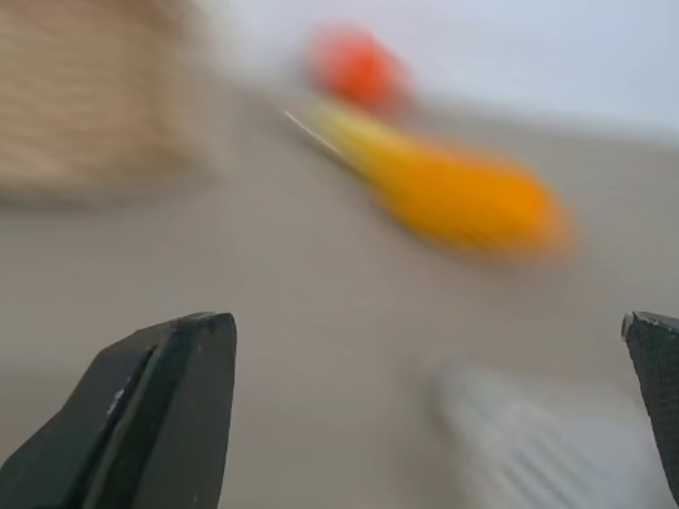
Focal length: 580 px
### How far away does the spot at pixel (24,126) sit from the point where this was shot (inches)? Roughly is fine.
12 in

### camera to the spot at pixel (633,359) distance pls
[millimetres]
99 mm

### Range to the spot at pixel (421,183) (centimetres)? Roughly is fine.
33 cm

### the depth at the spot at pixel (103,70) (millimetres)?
318 mm

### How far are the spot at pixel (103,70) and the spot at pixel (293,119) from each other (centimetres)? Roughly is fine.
21 cm

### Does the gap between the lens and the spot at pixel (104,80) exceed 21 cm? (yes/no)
Yes

